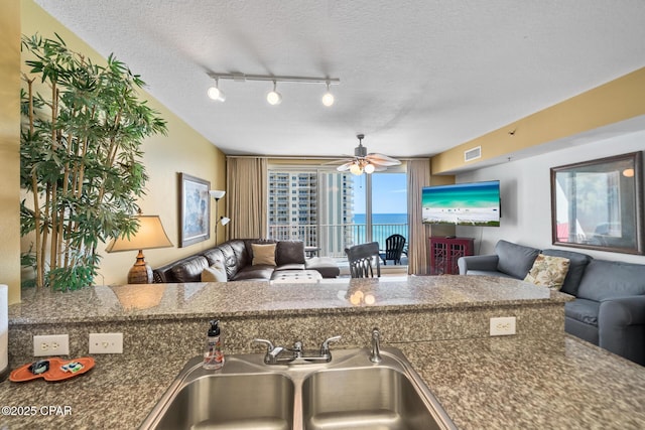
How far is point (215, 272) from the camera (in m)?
2.709
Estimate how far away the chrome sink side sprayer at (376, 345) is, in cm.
93.9
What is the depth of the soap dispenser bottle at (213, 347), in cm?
89.7
